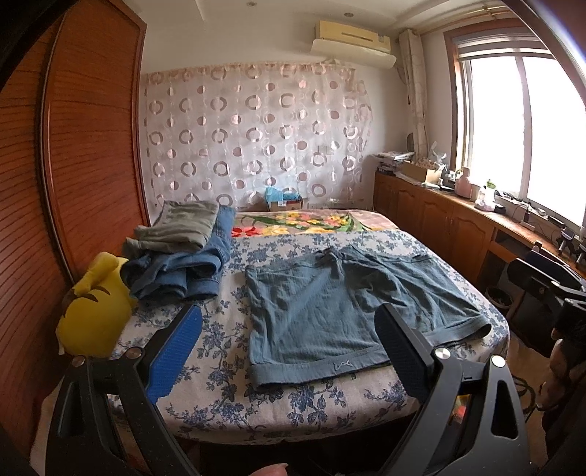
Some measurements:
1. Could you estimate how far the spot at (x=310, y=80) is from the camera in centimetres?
168.9 centimetres
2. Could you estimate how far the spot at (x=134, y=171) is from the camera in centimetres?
97.8 centimetres
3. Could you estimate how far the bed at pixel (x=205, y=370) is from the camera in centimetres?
23.3 centimetres
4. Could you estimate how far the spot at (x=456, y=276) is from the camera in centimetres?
40.2 centimetres
